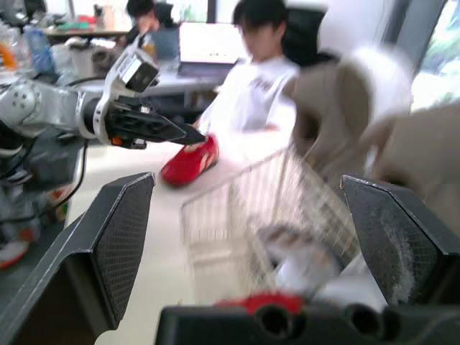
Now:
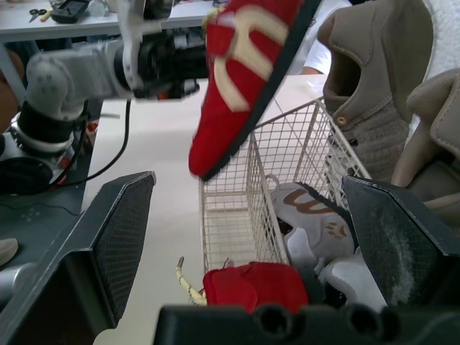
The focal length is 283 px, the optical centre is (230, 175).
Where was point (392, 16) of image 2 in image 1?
[338, 79]
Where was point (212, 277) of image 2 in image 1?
hidden
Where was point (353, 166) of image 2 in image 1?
[325, 203]
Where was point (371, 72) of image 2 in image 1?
[330, 121]
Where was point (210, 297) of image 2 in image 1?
hidden
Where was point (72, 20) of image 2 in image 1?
hidden
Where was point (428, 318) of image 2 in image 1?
on the gripper
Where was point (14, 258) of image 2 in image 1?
out of view
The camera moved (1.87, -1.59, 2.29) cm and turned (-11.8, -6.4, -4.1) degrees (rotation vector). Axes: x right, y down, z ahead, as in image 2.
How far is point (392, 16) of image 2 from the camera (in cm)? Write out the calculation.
Same point in image 1: (338, 79)
Lens distortion: small
Without the rotation = (338, 79) rotated by (11.8, 6.4, 4.1) degrees = (399, 11)
Shift in x = 399 - 392 = 7 px, too small to triangulate
Depth ~ 20.9 cm
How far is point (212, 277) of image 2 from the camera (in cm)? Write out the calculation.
Same point in image 1: hidden, so can't triangulate
Depth ~ 16.2 cm
